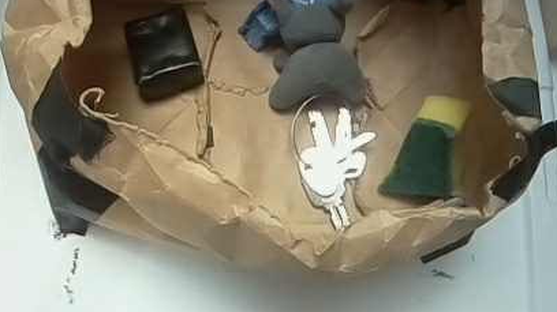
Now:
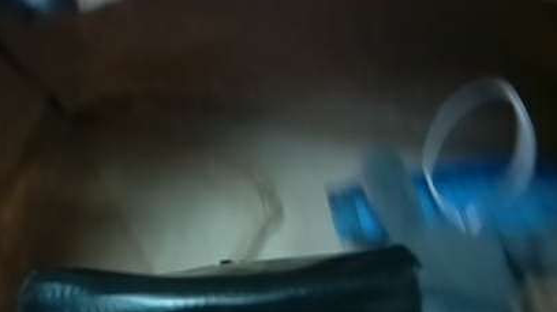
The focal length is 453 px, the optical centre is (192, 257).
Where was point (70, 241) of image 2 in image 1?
[108, 70]
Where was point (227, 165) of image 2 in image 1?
[187, 9]
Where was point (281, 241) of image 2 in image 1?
[227, 42]
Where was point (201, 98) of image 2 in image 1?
out of view
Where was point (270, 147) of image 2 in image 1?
out of view
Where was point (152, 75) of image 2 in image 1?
out of view
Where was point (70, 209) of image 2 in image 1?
[102, 52]
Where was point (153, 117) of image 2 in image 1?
out of view
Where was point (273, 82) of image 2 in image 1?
out of view
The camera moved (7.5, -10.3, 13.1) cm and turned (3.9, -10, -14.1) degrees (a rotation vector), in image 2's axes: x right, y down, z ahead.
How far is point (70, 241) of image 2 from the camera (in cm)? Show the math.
In image 1: (108, 70)
Lens distortion: small
Corrected for the turn = (108, 70) rotated by (-3.9, 10, 14.1) degrees = (231, 102)
Parallax in x = 231 - 70 = 161 px
Pixels from centre = 231 - 192 = 39 px
Depth = (focal length * move right - pixels from centre * move ahead) / parallax = (453 * 7.5 - 39 * 13.1) / 161 = (3397.5 - 510.9) / 161 = 2886.6 / 161 = 17.9 cm
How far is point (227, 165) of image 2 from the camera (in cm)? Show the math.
In image 1: (187, 9)
Lens distortion: too large to triangulate
Depth by eye ≈ 17.4 cm
